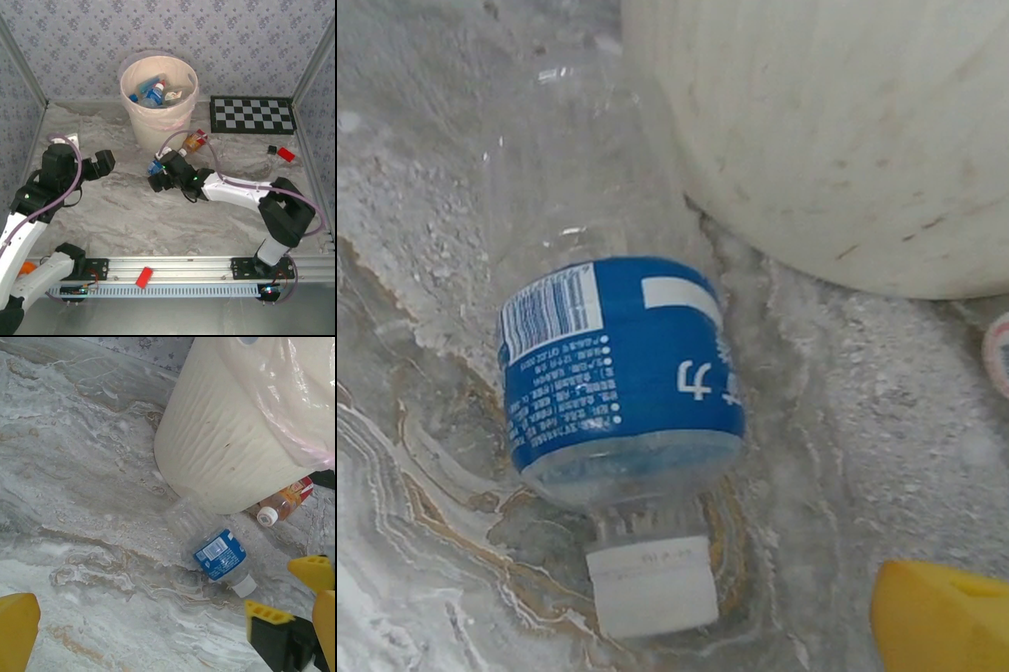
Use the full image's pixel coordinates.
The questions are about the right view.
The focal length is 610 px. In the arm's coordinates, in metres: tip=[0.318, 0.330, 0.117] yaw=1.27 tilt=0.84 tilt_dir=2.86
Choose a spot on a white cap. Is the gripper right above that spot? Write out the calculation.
White cap: pixel (653, 584)
Spot straight below the gripper: (601, 604)
Error right in the image ≈ 0.012 m
Error up in the image ≈ 0.004 m
Image right, in the arm's axes = (cos(yaw), sin(yaw)) = (cos(1.27), sin(1.27)) = (0.296, 0.955)
Image up, in the arm's axes = (-sin(yaw), cos(yaw)) = (-0.955, 0.296)
Move = error right * image right + error up * image up = 0.012 * (0.296, 0.955) + 0.004 * (-0.955, 0.296) = (0.000, 0.013) m
Goal = tip + move = (0.318, 0.330) + (0.000, 0.013) = (0.318, 0.343) m
Length of the move = sqrt(0.000^2 + 0.013^2) = 0.013 m
Lined up (within 0.02 m)? 0.013 < 0.02, so yes
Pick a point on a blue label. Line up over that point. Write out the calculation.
Blue label: pixel (619, 384)
Spot straight below the gripper: (601, 604)
Error right in the image ≈ 0.006 m
Error up in the image ≈ 0.046 m
Image right, in the arm's axes = (cos(yaw), sin(yaw)) = (cos(1.27), sin(1.27)) = (0.296, 0.955)
Image up, in the arm's axes = (-sin(yaw), cos(yaw)) = (-0.955, 0.296)
Move = error right * image right + error up * image up = 0.006 * (0.296, 0.955) + 0.046 * (-0.955, 0.296) = (-0.042, 0.019) m
Goal = tip + move = (0.318, 0.330) + (-0.042, 0.019) = (0.276, 0.349) m
Length of the move = sqrt((-0.042)^2 + 0.019^2) = 0.046 m
Lined up before moving (within 0.02 m)? 0.046 >= 0.02, so no
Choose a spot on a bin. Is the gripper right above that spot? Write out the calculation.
Bin: pixel (865, 135)
Spot straight below the gripper: (601, 604)
Error right in the image ≈ 0.068 m
Error up in the image ≈ 0.104 m
Image right, in the arm's axes = (cos(yaw), sin(yaw)) = (cos(1.27), sin(1.27)) = (0.296, 0.955)
Image up, in the arm's axes = (-sin(yaw), cos(yaw)) = (-0.955, 0.296)
Move = error right * image right + error up * image up = 0.068 * (0.296, 0.955) + 0.104 * (-0.955, 0.296) = (-0.079, 0.096) m
Goal = tip + move = (0.318, 0.330) + (-0.079, 0.096) = (0.239, 0.426) m
Length of the move = sqrt((-0.079)^2 + 0.096^2) = 0.124 m
Lined up (within 0.02 m)? 0.124 >= 0.02, so no
